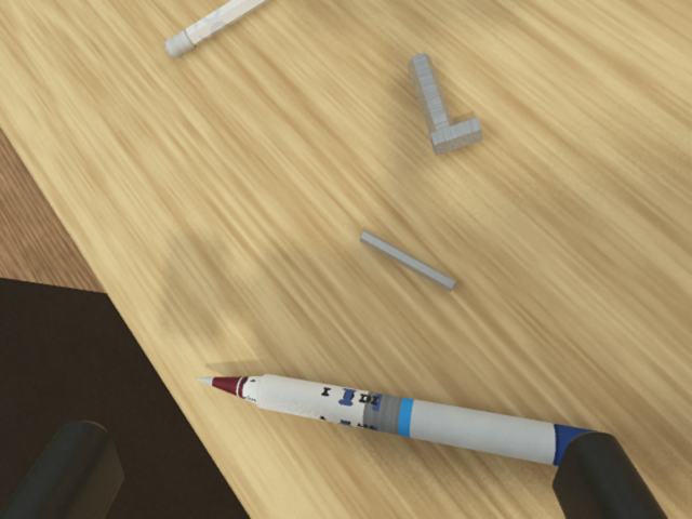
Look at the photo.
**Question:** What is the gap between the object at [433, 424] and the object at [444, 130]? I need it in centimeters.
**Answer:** 7.7 centimetres

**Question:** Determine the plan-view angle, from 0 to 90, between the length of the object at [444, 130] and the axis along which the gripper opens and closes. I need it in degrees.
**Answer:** 74°

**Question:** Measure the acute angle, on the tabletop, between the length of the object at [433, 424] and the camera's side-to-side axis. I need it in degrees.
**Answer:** 8°

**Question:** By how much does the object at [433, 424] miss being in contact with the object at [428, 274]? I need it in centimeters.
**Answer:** 3.3 centimetres

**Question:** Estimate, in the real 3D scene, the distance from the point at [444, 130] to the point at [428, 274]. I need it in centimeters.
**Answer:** 4.6 centimetres

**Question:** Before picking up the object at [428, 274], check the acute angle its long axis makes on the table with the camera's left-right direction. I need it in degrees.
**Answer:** 32°

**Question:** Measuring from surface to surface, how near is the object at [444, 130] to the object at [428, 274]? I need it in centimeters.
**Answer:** 3.2 centimetres

